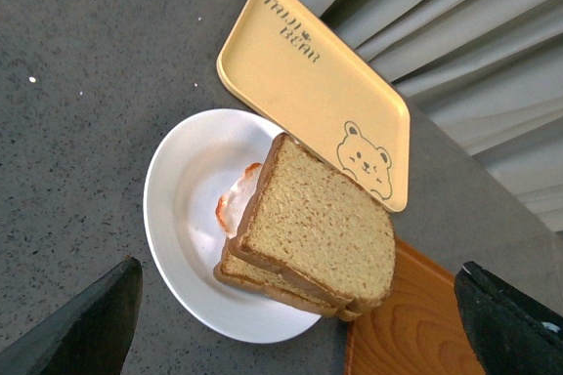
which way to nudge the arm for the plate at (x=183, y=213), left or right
Left.

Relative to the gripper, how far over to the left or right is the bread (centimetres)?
Right: 3.9 cm.

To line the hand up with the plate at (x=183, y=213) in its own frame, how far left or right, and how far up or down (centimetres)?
Left: 7.0 cm; down: 10.4 cm.

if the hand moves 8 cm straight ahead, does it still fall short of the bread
Yep.

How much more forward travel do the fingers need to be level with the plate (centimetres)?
18.5 cm.

